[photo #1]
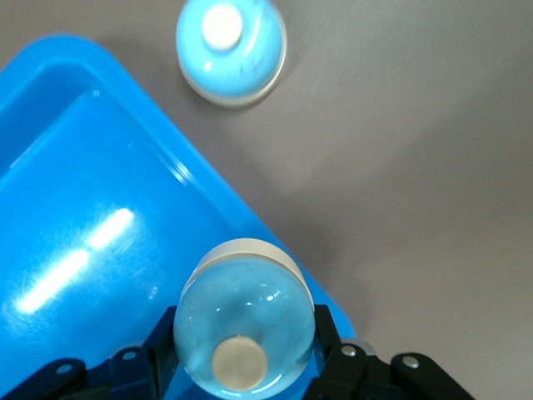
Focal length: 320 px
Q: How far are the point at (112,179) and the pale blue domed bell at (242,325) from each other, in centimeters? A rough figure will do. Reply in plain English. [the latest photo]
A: My estimate is 14 centimeters.
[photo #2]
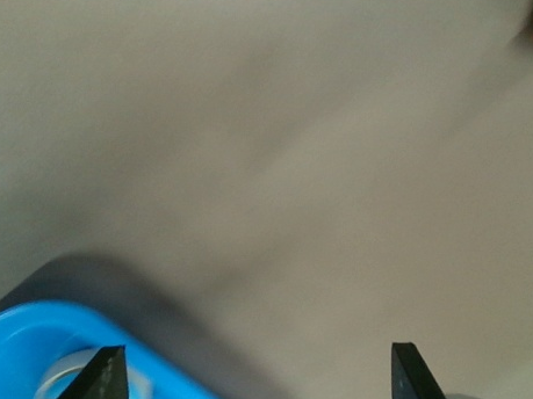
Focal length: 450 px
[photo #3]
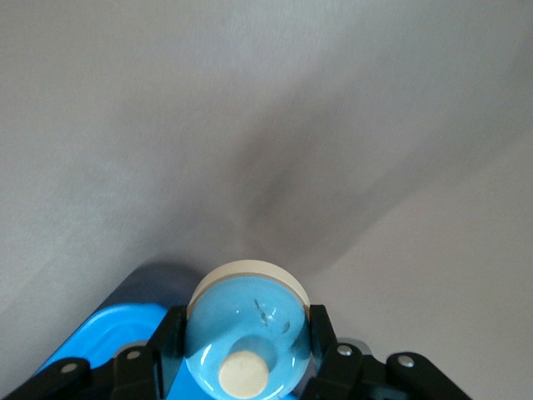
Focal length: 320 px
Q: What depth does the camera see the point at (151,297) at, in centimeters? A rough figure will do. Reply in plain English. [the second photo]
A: Close to 27 centimeters.
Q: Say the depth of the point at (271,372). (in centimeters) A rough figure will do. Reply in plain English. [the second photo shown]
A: About 31 centimeters from the camera.
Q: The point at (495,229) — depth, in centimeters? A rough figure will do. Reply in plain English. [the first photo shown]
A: Its depth is about 21 centimeters.
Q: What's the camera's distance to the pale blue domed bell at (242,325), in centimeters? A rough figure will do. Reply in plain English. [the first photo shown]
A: 12 centimeters, roughly.
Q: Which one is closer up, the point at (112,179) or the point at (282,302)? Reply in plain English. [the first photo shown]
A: Closer: the point at (282,302)
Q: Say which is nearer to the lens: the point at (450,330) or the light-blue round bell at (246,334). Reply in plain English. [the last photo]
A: The light-blue round bell at (246,334), by the look of it.
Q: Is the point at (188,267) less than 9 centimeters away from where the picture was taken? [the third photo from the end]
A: No
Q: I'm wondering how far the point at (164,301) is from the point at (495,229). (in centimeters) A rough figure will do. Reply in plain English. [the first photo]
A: approx 23 centimeters
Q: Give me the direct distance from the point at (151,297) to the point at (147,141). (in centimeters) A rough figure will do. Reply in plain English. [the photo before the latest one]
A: Approximately 10 centimeters.
